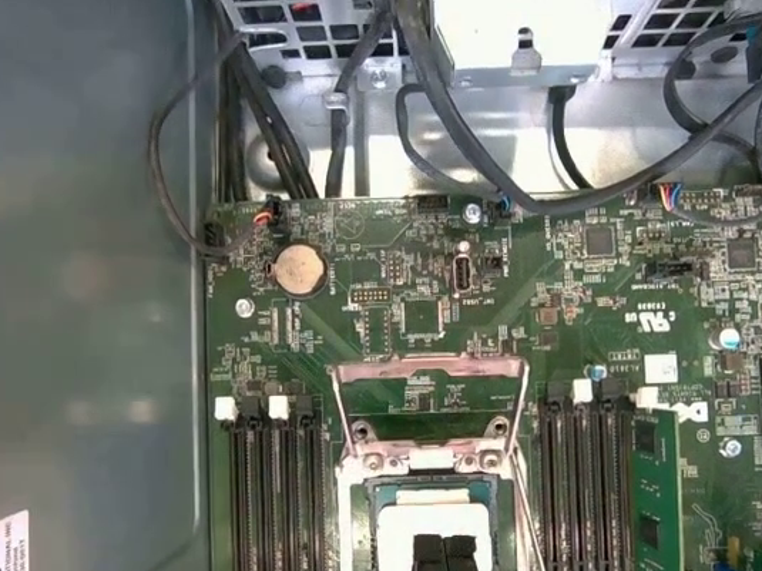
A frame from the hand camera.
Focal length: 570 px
Tell me how wide the coin battery at pixel <301, 269> is. Measure in centimeters. Number only. -> 2.2
Roughly how far is the cover at pixel <433, 368> from the socket at pixel <358, 521> in the actual scene? Measure in centimeters. Number only. -> 6.9
Measure the straight-line distance from the coin battery at pixel <301, 269> to the chip at pixel <388, 546>. Measure in centimeters. Number only. -> 11.3
